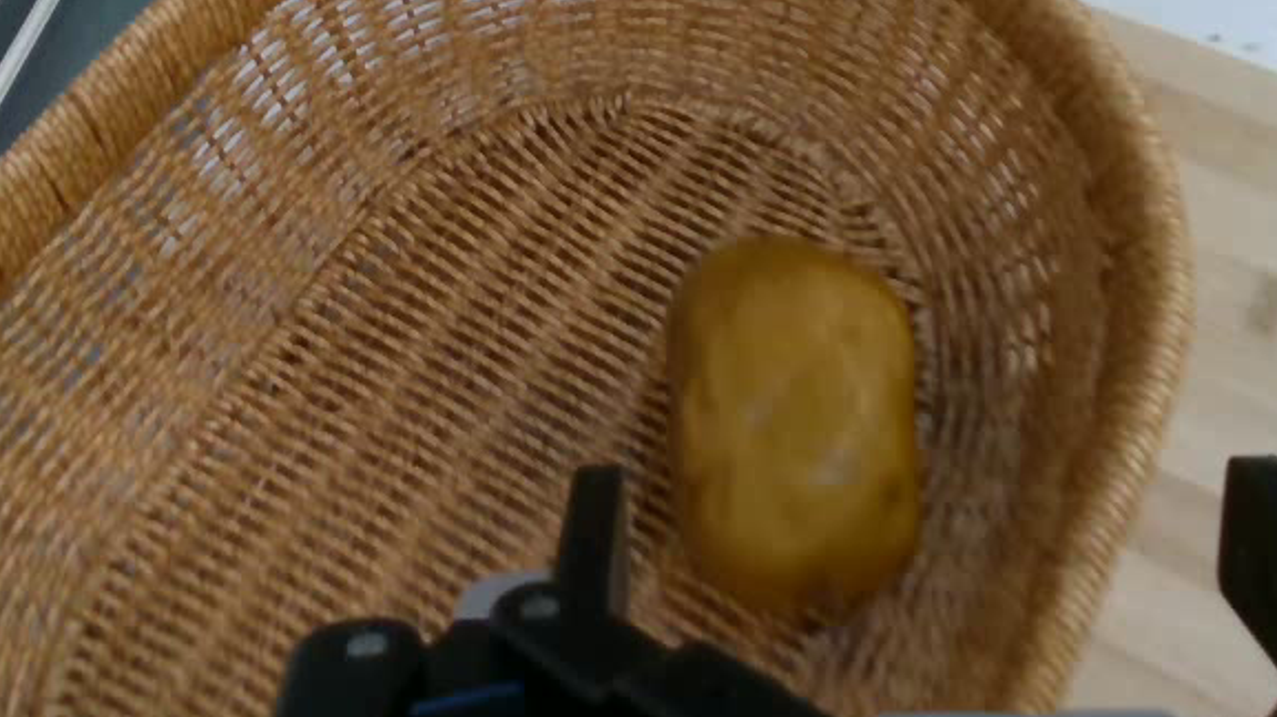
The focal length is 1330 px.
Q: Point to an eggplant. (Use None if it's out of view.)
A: None
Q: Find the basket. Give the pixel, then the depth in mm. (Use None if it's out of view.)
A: (293, 317), 371 millimeters
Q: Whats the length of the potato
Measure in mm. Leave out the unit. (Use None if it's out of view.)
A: 94
